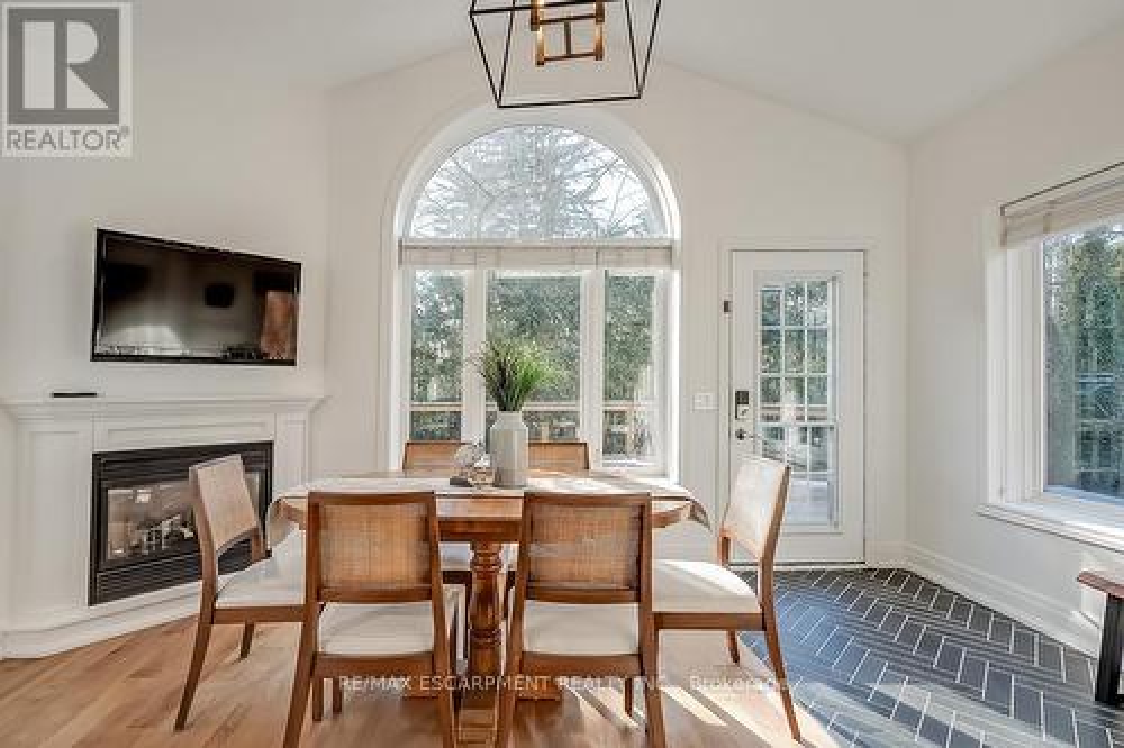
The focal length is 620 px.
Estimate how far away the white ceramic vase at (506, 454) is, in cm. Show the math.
Opposite edges: (508, 411), (508, 488)
Physical size ~ 29.8 cm
Apparent size = 488 - 411 = 77 px
Distance from the camera = focal length * physical size / apparent size = 620 * 29.8 / 77 = 239.9 cm
